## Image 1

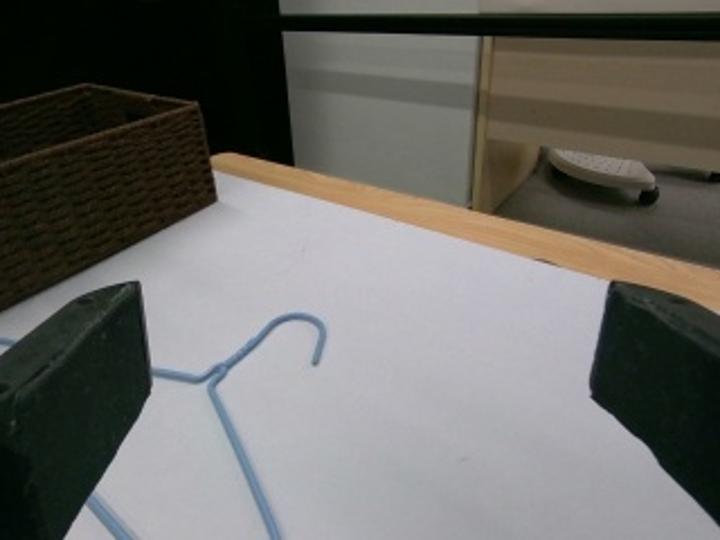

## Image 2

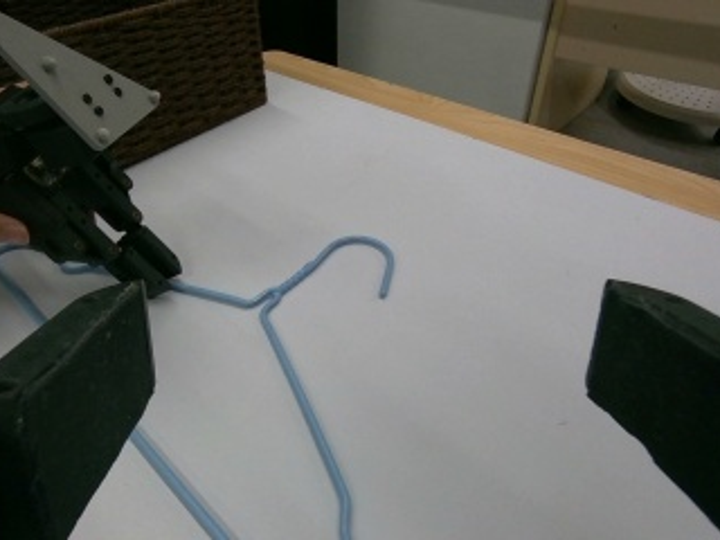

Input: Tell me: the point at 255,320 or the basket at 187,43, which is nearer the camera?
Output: The point at 255,320
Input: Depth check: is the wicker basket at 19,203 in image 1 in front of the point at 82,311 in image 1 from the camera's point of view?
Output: Nope
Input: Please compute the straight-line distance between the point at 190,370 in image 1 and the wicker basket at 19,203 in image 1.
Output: 22.3 centimeters
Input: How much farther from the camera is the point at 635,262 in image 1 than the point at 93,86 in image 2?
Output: 24.1 centimeters
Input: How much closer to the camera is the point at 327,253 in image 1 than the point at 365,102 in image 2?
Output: 7.5 centimeters
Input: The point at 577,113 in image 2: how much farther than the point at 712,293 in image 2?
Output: 138.8 centimeters
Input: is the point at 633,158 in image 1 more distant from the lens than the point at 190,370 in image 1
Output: Yep
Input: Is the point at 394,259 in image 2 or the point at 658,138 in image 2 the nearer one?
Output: The point at 394,259 in image 2
